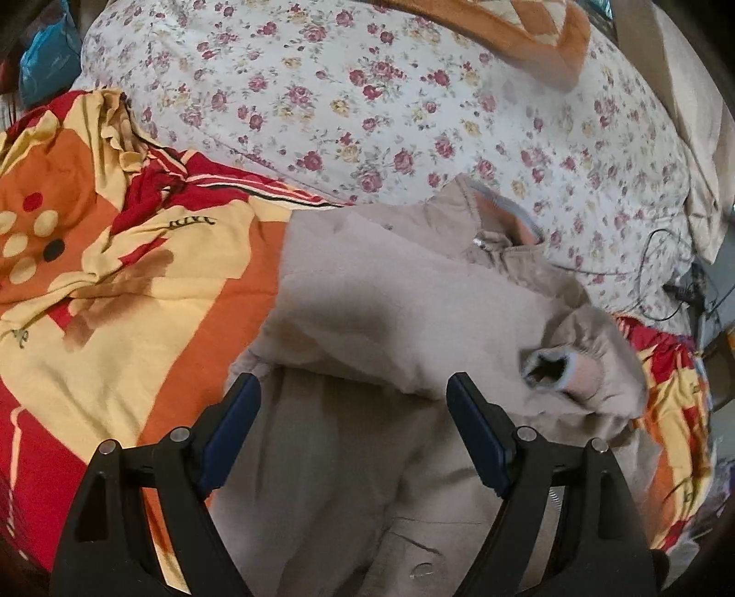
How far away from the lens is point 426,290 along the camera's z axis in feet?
0.714

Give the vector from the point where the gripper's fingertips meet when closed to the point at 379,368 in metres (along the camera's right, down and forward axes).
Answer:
(0.014, 0.003, 0.024)

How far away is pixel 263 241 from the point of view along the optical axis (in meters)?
0.238

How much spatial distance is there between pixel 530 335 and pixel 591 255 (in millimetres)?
265

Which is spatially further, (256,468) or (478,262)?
(478,262)

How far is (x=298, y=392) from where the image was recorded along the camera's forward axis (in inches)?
5.66

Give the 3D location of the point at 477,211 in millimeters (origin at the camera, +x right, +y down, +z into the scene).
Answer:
(148, -106, 304)

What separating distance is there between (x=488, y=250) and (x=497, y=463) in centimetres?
32.2

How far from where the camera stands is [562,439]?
17.2 centimetres

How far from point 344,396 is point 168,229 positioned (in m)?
0.221

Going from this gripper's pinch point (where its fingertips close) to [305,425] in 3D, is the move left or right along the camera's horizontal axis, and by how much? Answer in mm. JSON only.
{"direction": "left", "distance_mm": 24}

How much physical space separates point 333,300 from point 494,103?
362mm

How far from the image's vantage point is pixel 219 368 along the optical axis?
15.6cm

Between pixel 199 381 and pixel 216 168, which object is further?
pixel 216 168

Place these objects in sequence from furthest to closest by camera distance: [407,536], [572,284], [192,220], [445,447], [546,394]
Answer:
[572,284] → [192,220] → [546,394] → [445,447] → [407,536]

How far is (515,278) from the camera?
31.0 centimetres

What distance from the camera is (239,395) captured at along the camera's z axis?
0.291 feet

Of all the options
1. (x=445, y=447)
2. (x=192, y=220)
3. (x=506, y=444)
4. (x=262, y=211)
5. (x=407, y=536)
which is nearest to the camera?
(x=506, y=444)

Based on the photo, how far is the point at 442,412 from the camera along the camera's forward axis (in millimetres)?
156

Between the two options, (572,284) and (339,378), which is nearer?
(339,378)

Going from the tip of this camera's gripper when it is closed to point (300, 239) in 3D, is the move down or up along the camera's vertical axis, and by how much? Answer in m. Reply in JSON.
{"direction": "up", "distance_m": 0.080}

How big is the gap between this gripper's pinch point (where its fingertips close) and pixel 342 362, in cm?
2.0

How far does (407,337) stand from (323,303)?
0.058 m

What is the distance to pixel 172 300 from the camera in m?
0.172

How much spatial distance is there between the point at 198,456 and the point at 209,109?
0.392 metres

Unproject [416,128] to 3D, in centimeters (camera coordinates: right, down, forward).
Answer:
(7.7, -20.9, 29.3)

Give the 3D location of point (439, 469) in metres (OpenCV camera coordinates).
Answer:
(0.049, 0.098, 0.136)
